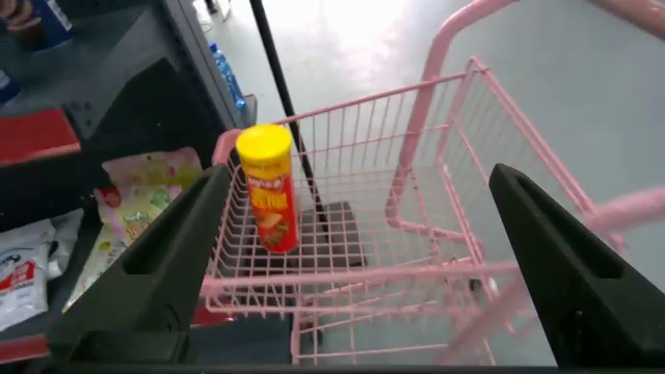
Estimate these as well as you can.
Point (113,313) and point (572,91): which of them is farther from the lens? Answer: point (572,91)
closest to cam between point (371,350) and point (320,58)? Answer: point (371,350)
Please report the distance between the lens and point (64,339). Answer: approx. 0.061m
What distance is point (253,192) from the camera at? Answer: approx. 0.466m
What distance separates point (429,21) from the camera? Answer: approx. 2.474m
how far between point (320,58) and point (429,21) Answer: approx. 0.876m
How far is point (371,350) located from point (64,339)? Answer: approx. 0.983m
